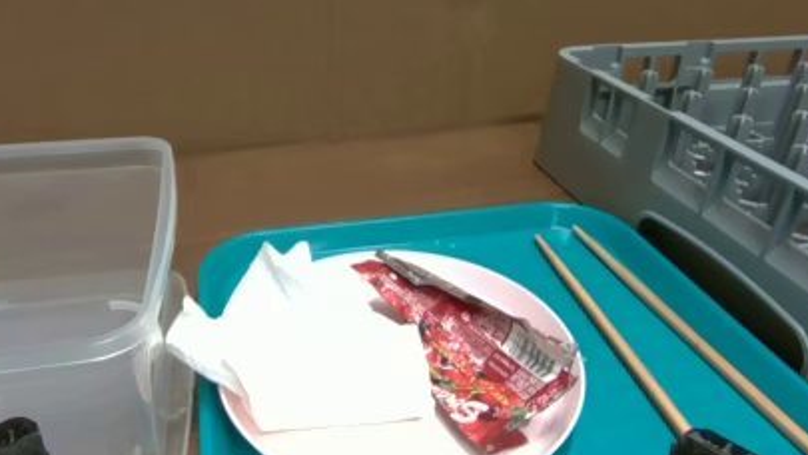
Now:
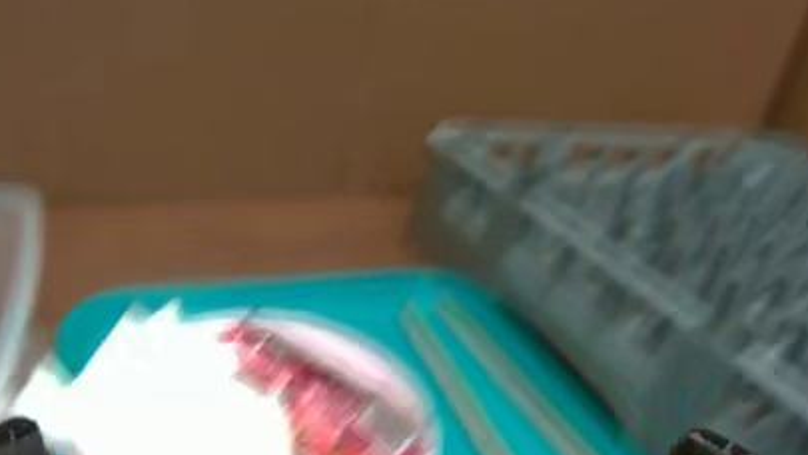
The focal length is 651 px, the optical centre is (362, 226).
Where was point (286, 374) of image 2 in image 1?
[424, 303]
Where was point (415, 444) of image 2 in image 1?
[565, 370]
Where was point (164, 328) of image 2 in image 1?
[297, 267]
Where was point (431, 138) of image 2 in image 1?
[563, 54]
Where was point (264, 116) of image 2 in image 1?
[382, 51]
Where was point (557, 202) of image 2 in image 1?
[710, 111]
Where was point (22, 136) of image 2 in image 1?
[154, 94]
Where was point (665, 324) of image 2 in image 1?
out of view
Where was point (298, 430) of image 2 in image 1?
[440, 357]
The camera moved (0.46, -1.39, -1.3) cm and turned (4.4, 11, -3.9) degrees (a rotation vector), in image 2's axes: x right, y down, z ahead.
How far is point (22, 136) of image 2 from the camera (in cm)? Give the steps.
Match in image 1: (154, 94)
Lens distortion: small
With the camera's turn undone = (154, 94) rotated by (-4.4, -11, 3.9) degrees = (18, 117)
Disparity in y = 117 - 136 = -19 px
Pixels from centre = 117 - 226 = -109 px
Depth = (focal length * move down - pixels from centre * move ahead) / disparity = (651 * (-1.39) - (-109) * (-1.3)) / (-19) = (-904.89 - 141.7) / (-19) = -1046.59 / (-19) = 55.1 cm
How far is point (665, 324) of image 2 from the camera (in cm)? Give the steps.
Match in image 1: out of view, so can't triangulate
Depth by eye ~ 36.3 cm
